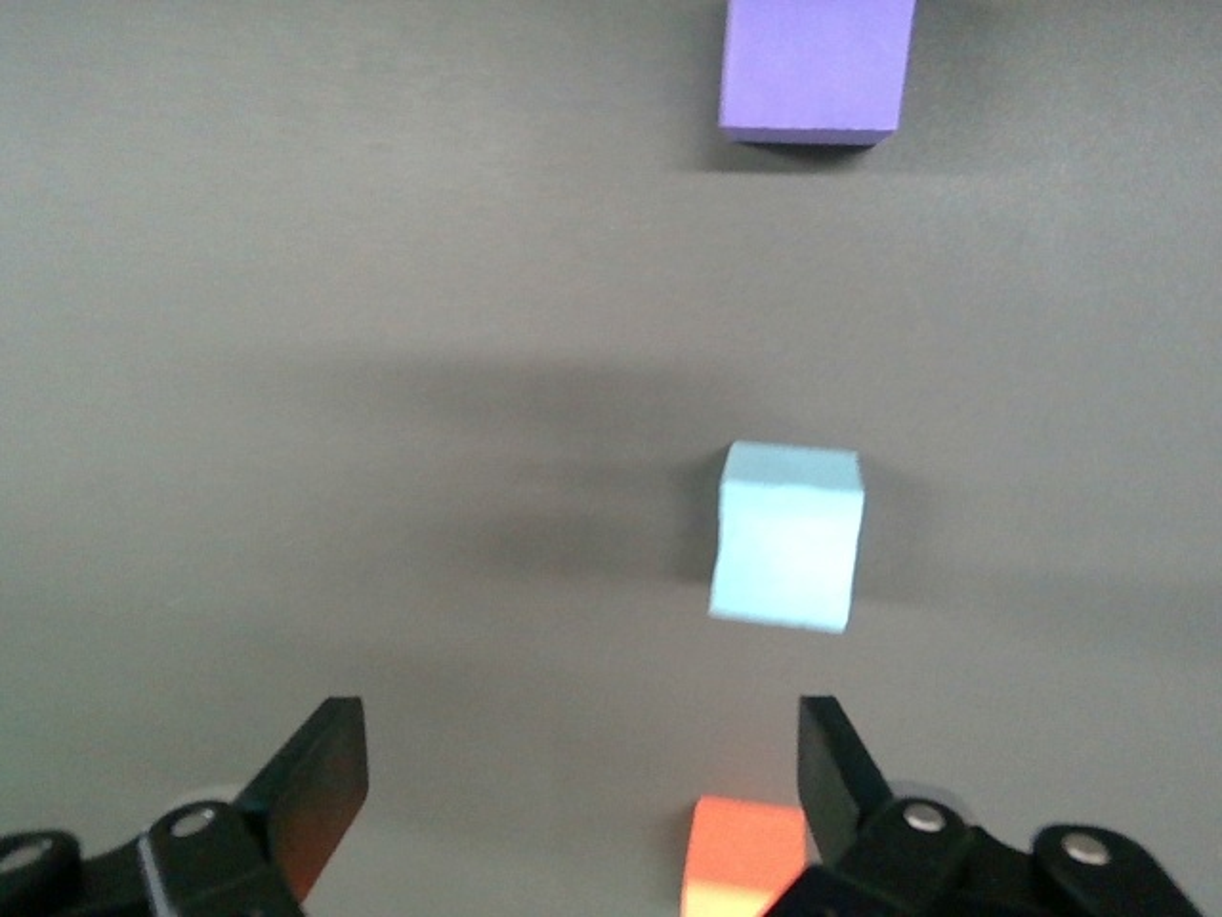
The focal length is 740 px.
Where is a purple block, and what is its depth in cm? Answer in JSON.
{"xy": [810, 69], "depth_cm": 25.6}
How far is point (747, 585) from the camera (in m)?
0.318
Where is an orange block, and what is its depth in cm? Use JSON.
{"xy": [751, 851], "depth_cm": 39.8}
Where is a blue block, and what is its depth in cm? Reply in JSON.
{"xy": [787, 535], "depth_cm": 30.8}
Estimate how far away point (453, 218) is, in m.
0.357
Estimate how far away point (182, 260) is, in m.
0.395
